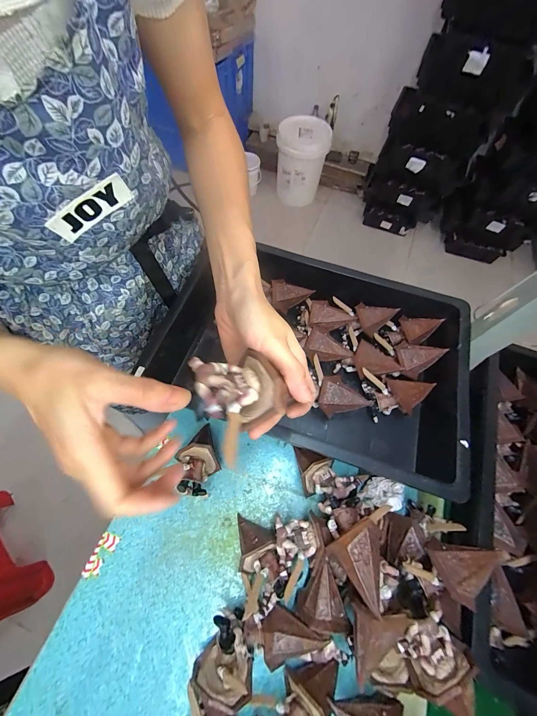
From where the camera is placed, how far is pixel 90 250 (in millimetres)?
256

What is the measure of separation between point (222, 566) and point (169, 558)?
0.234 ft

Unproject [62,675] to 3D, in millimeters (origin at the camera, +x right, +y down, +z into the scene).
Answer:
(-234, 360, 312)

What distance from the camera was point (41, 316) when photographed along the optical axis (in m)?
0.35

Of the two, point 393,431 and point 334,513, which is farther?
point 393,431

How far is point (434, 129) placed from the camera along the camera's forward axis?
3.829 feet

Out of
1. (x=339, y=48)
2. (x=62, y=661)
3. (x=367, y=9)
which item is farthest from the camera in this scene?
(x=339, y=48)

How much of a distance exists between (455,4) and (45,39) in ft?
4.82

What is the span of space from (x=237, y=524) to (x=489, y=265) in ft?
5.95

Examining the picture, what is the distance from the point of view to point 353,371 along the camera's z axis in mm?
469

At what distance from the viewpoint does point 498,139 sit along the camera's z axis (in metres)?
1.23

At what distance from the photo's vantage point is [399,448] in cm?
42.4

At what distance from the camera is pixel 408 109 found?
3.842 feet

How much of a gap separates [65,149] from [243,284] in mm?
140

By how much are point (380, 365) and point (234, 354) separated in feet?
0.92

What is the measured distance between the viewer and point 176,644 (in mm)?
328

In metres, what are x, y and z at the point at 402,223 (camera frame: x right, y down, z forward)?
(0.749, -0.753, 1.543)

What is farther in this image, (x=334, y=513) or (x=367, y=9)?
(x=367, y=9)

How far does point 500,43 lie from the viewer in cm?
89.9

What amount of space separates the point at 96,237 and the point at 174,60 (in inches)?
7.25

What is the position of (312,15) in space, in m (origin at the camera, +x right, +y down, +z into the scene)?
(0.199, -1.537, 1.232)

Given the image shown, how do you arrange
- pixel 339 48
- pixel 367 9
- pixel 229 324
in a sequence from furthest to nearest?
pixel 339 48
pixel 367 9
pixel 229 324

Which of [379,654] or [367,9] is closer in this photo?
[379,654]
